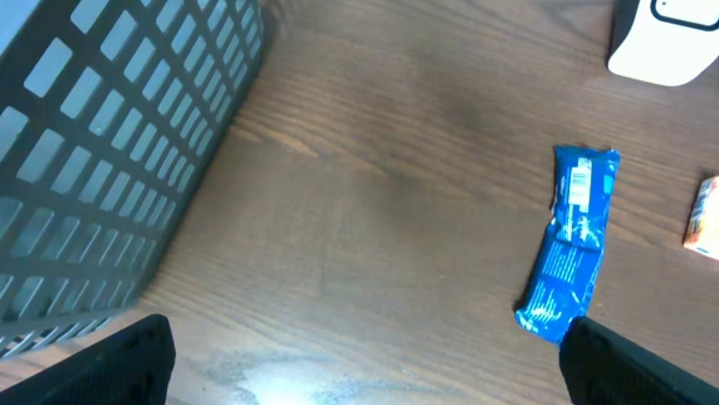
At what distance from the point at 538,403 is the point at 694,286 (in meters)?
0.192

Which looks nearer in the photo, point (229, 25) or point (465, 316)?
point (229, 25)

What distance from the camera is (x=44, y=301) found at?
9.52 inches

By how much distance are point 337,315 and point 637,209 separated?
0.318 m

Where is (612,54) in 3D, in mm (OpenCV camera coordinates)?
(271, -158, 426)

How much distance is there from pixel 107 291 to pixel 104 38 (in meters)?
0.195

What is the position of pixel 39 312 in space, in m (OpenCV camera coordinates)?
(-0.190, 0.065, 0.243)

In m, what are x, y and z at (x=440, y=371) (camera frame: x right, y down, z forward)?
(0.074, 0.153, 0.371)

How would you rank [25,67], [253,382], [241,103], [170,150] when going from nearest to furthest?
[25,67], [170,150], [253,382], [241,103]

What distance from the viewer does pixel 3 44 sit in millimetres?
153

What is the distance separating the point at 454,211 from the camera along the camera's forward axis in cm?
40.6

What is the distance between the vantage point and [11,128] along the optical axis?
0.172m

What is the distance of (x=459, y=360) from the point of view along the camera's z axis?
0.373 meters

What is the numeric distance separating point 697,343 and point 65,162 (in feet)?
1.697

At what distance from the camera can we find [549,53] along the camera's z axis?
0.450 metres

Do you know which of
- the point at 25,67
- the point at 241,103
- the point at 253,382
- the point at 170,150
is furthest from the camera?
the point at 241,103

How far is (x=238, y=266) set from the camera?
1.298ft

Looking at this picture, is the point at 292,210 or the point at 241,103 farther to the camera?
the point at 241,103

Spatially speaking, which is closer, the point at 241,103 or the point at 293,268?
the point at 293,268

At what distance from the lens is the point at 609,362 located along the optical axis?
0.255 ft

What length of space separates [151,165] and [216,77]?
0.311 feet

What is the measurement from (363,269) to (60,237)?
0.792 ft

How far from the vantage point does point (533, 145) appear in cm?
42.3
